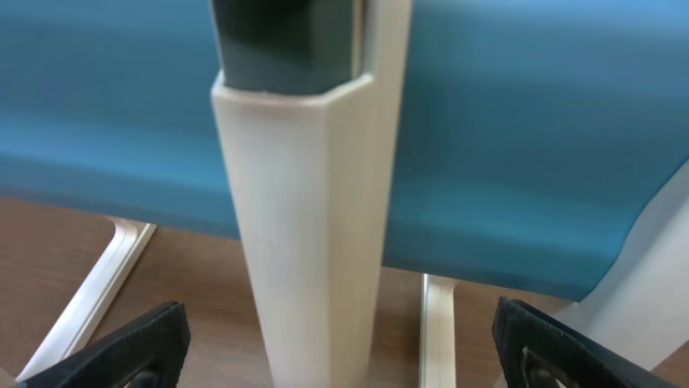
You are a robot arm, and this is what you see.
<question>Would the jaws have to travel up or down in the wrist-cam image to be aimed directly at the blue cloth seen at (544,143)?
1. down 2. up</question>
<answer>2</answer>
<question>Is the blue cloth right of the gripper or left of it?
1. left 2. right</question>
<answer>2</answer>
